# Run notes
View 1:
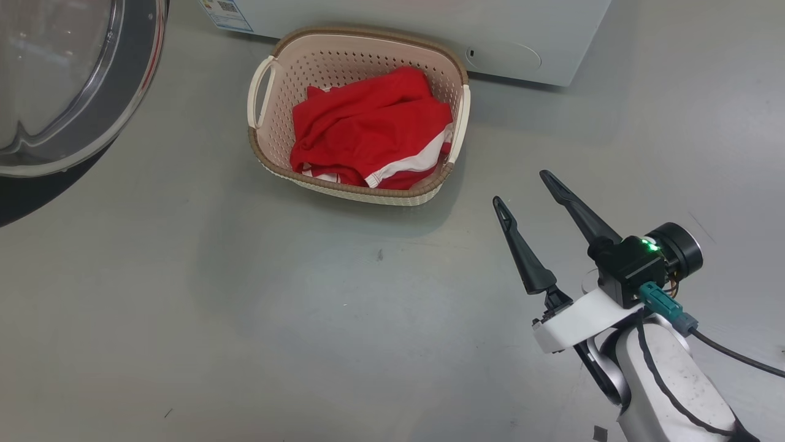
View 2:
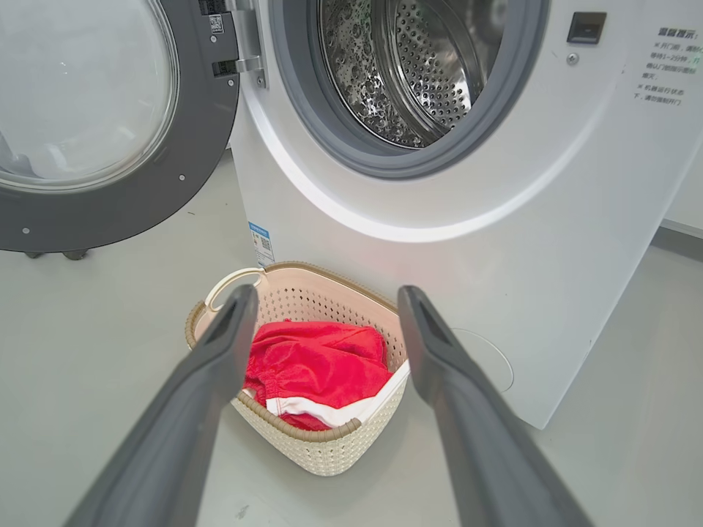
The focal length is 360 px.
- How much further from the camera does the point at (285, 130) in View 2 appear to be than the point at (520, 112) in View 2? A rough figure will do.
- 16 centimeters.
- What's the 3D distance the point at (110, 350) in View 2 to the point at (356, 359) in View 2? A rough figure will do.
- 45 centimeters.
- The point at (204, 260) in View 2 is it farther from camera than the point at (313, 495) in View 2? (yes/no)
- Yes.
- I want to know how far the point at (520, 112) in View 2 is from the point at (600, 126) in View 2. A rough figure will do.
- 7 centimeters.
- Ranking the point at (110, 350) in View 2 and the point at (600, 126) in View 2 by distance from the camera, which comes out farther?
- The point at (110, 350) in View 2.
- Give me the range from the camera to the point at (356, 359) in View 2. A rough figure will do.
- 45 centimeters.
